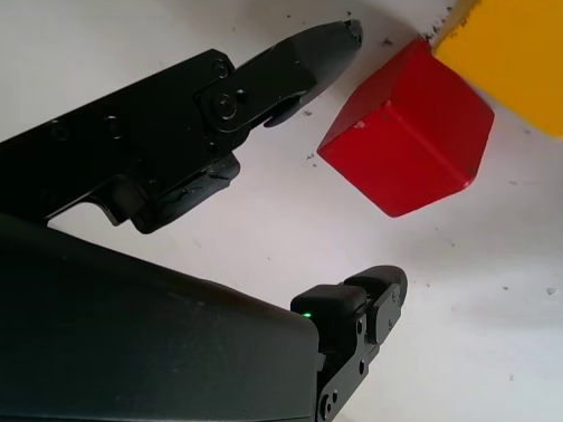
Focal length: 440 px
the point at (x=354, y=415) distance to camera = 25.7 in
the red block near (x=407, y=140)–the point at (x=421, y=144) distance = 0.2 in
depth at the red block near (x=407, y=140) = 6.4 in
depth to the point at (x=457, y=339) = 14.0 in
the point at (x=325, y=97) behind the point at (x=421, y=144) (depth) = 2.8 in
